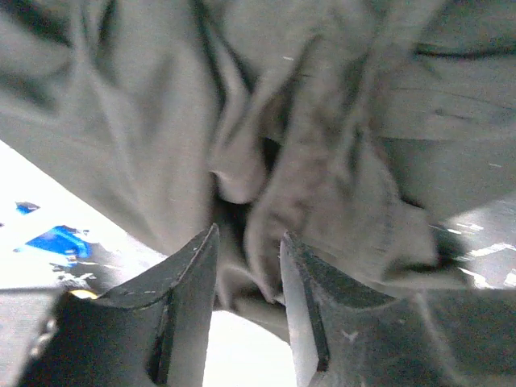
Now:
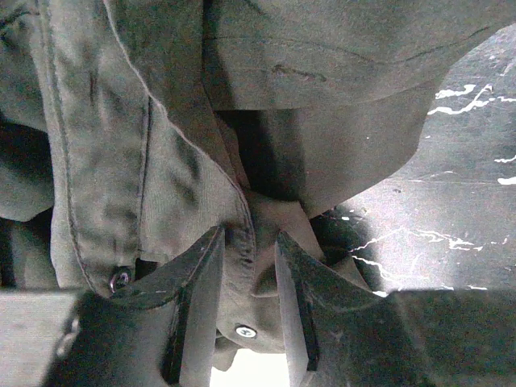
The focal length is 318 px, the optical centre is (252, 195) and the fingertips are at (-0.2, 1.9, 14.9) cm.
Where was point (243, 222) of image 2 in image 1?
[385, 220]
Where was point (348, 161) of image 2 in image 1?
[473, 182]
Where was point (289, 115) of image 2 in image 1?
[433, 145]
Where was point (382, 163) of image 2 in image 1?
[501, 186]
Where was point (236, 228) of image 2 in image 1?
[377, 223]
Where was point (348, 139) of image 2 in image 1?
[478, 165]
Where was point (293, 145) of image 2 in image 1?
[430, 167]
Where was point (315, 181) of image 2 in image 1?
[441, 196]
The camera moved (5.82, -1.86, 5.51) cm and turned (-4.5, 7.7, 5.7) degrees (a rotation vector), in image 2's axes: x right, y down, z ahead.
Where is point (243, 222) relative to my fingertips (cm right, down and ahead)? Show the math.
Match in image 1: (385, 220)
Lens distortion: small
With the camera's turn undone = (385, 220) rotated by (4.5, -7.7, -5.7) degrees = (338, 184)
Parallax in x = 338 - 243 = 95 px
Pixels from centre = 338 - 252 = 86 px
Depth = (focal length × move right - pixels from centre × move ahead) / parallax = (318 × 5.82 - 86 × 5.51) / 95 = (1850.76 - 473.86) / 95 = 1376.9 / 95 = 14.5 cm
Right of the camera = (x - centre x) × depth / focal length = (243 - 252) × 14.5 / 318 = -0.4 cm
Down from the camera = (y - centre y) × depth / focal length = (222 - 195) × 14.5 / 318 = 1.2 cm
Offset = (right, down, depth) - fingertips = (-0.4, 1.2, 14.5) - (-0.2, 1.9, 14.9) = (-0.2, -0.7, -0.4) cm
Is that point where the fingertips would close? yes
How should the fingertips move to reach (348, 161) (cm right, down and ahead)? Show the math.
Match in image 1: (473, 182)
Lens distortion: small
With the camera's turn undone = (473, 182) rotated by (4.5, -7.7, -5.7) degrees = (413, 140)
Parallax in x = 413 - 348 = 65 px
Pixels from centre = 413 - 252 = 161 px
Depth = (focal length × move right - pixels from centre × move ahead) / parallax = (318 × 5.82 - 161 × 5.51) / 65 = (1850.76 - 887.11) / 65 = 963.65 / 65 = 14.8 cm
Right of the camera = (x - centre x) × depth / focal length = (348 - 252) × 14.8 / 318 = 4.5 cm
Down from the camera = (y - centre y) × depth / focal length = (161 - 195) × 14.8 / 318 = -1.6 cm
Offset = (right, down, depth) - fingertips = (4.5, -1.6, 14.8) - (-0.2, 1.9, 14.9) = (4.7, -3.5, -0.1) cm
Is that point where the fingertips would close? no
